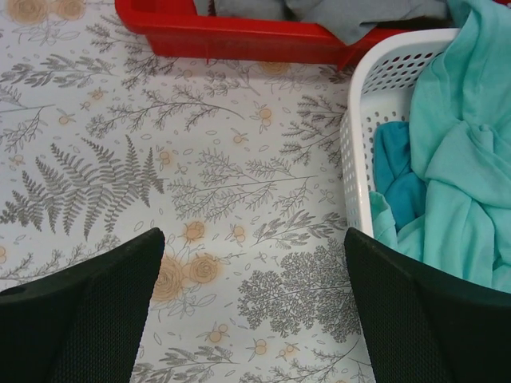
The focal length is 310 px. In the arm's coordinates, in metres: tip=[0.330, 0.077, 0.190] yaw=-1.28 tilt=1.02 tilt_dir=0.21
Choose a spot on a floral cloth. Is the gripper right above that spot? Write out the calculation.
Floral cloth: pixel (124, 141)
Where the gripper would land: (233, 238)
Gap right in the image ≈ -0.113 m
Gap up in the image ≈ 0.097 m
Image right, in the arm's axes = (cos(yaw), sin(yaw)) = (cos(-1.28), sin(-1.28)) = (0.287, -0.958)
Image up, in the arm's axes = (-sin(yaw), cos(yaw)) = (0.958, 0.287)
Move = gap right × image right + gap up × image up = -0.113 × (0.287, -0.958) + 0.097 × (0.958, 0.287) = (0.060, 0.136) m
Goal = tip + move = (0.330, 0.077) + (0.060, 0.136) = (0.390, 0.213) m
Distance to move = √(0.060² + 0.136²) = 0.149 m
Lined up (within 0.02 m)? 0.149 ≥ 0.02, so no
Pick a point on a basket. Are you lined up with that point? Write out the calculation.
Basket: pixel (384, 80)
Where the gripper would land: (233, 238)
Gap right in the image ≈ 0.151 m
Gap up in the image ≈ 0.164 m
Image right, in the arm's axes = (cos(yaw), sin(yaw)) = (cos(-1.28), sin(-1.28)) = (0.287, -0.958)
Image up, in the arm's axes = (-sin(yaw), cos(yaw)) = (0.958, 0.287)
Move = gap right × image right + gap up × image up = 0.151 × (0.287, -0.958) + 0.164 × (0.958, 0.287) = (0.200, -0.098) m
Goal = tip + move = (0.330, 0.077) + (0.200, -0.098) = (0.530, -0.021) m
Distance to move = √(0.200² + (-0.098)²) = 0.223 m
Lined up (within 0.02 m)? 0.223 ≥ 0.02, so no
